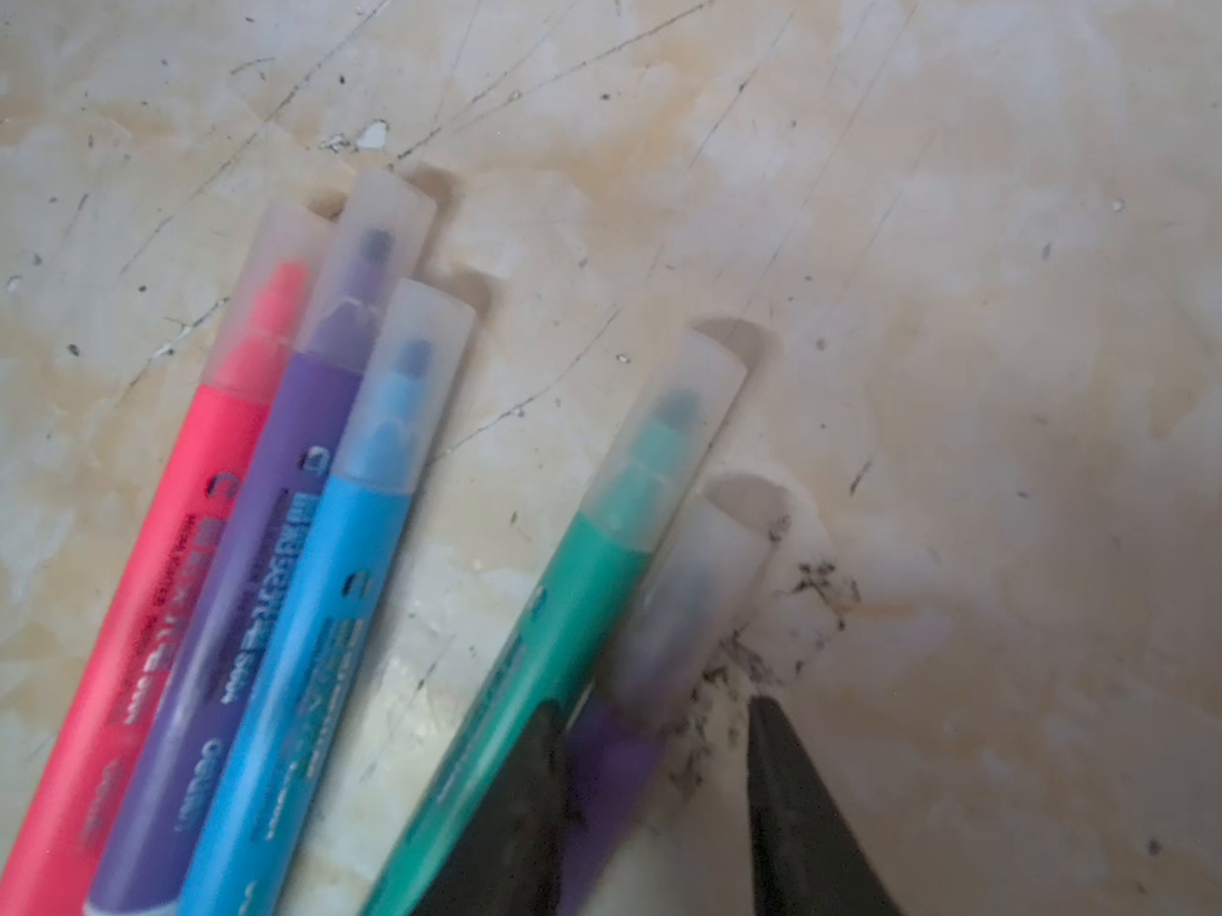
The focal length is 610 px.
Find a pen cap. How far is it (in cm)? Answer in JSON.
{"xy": [644, 478], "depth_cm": 10.8}
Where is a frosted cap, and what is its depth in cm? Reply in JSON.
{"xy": [426, 327], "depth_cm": 11.6}
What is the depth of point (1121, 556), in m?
0.107
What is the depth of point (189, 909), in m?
0.102
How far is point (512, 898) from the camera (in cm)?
6.4
